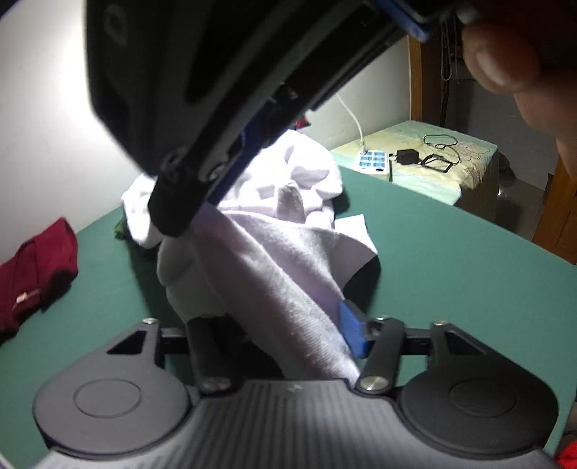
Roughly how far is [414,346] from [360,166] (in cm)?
66.7

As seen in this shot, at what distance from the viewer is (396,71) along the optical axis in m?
1.001

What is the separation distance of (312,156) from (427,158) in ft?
1.908

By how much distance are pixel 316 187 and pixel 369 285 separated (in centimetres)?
15.7

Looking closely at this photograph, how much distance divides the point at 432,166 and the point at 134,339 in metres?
0.856

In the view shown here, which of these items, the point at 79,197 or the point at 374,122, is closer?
the point at 79,197

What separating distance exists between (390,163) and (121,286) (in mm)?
742

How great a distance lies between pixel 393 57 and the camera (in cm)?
95.1

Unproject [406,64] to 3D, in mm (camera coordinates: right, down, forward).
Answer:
(536, -854, 1024)

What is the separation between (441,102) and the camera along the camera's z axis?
1249 millimetres

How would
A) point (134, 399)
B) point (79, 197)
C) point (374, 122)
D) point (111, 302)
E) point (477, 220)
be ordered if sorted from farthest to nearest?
point (374, 122)
point (79, 197)
point (477, 220)
point (111, 302)
point (134, 399)

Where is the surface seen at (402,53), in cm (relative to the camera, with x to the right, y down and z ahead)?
(50.5, -88.7, 98.0)

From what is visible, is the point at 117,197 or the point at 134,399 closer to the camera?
the point at 134,399

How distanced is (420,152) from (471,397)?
3.063ft

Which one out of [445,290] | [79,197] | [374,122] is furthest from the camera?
[374,122]

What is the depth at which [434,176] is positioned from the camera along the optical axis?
0.683 metres

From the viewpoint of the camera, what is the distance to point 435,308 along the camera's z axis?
0.228m

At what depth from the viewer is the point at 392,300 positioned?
246 millimetres

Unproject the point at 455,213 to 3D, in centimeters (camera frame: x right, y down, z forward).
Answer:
(23.1, -3.9, 34.1)

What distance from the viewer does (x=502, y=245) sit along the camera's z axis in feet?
0.900

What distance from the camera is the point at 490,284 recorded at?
0.771ft

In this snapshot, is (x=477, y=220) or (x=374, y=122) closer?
(x=477, y=220)

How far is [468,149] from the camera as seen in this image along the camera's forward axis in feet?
2.710
